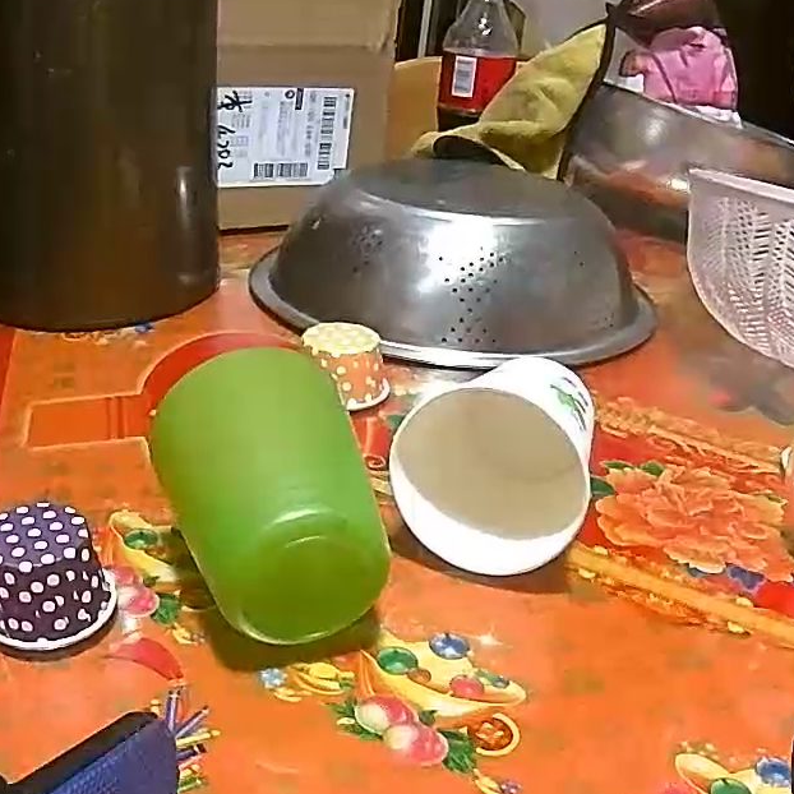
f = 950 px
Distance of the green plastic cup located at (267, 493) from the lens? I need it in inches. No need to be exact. approx. 11 in
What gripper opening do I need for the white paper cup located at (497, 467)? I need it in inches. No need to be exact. approx. 3 in
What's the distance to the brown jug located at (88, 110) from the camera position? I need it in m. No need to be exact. approx. 0.44 m
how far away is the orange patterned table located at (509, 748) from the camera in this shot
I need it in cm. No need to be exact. approx. 27 cm
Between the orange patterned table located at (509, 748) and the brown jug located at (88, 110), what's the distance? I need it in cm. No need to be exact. approx. 39 cm
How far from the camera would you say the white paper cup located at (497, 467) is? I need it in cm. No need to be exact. approx. 32 cm
